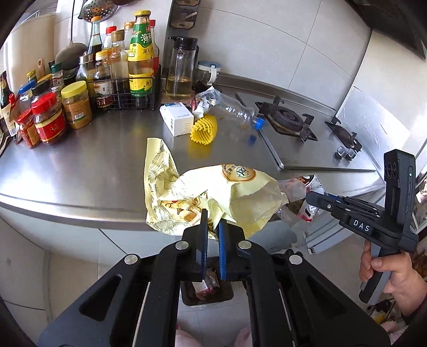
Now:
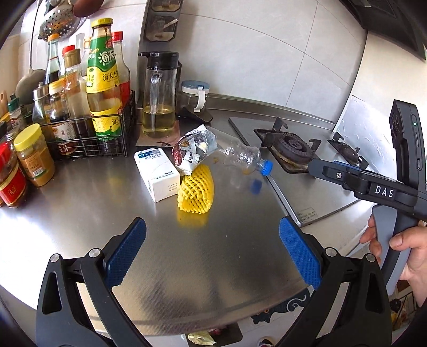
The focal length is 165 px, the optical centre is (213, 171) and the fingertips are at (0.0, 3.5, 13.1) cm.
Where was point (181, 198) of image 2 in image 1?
[193, 130]
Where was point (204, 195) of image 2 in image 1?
[209, 130]
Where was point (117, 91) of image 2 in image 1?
[151, 62]
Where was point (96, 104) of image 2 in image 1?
[134, 69]
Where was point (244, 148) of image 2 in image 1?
[243, 109]
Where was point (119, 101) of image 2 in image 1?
[151, 69]
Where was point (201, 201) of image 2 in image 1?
[206, 133]
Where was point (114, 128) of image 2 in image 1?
[147, 88]
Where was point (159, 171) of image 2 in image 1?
[180, 113]
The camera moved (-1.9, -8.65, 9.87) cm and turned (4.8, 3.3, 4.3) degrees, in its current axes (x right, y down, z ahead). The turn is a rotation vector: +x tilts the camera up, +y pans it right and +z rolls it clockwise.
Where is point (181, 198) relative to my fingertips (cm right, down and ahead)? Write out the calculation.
Same point in image 1: (193, 130)
Lens distortion: small
Without the rotation = (193, 130) rotated by (-4.8, -3.3, -4.3) degrees = (181, 146)
Shift in y = 146 − 198 = -52 px
Pixels from centre = 146 − 171 = -25 px
Depth = (focal length × move down − pixels from centre × move ahead) / shift = (165 × (-8.65) − (-25) × 9.87) / (-52) = (-1427.25 − (-246.75)) / (-52) = -1180.5 / (-52) = 22.7 cm
Right of the camera = (x − centre x) × depth / focal length = (181 − 213) × 22.7 / 165 = -4.4 cm
Down from the camera = (y − centre y) × depth / focal length = (198 − 171) × 22.7 / 165 = 3.7 cm
From the fingertips = (right, down, depth) − fingertips = (-4.4, 3.7, 22.7) − (0.0, 3.5, 13.1) = (-4.4, 0.2, 9.6) cm
Would closing now pinch that exact spot? no
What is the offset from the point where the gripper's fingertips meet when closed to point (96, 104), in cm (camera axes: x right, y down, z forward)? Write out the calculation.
Same point in image 1: (134, 69)
Lens distortion: too large to triangulate
Depth ≈ 21.1 cm
Right of the camera ≈ -20.2 cm
Down from the camera ≈ -11.6 cm
From the fingertips = (right, down, depth) − fingertips = (-20.2, -11.6, 21.1) − (0.0, 3.5, 13.1) = (-20.2, -15.1, 8.0) cm
Would closing now pinch that exact spot? no
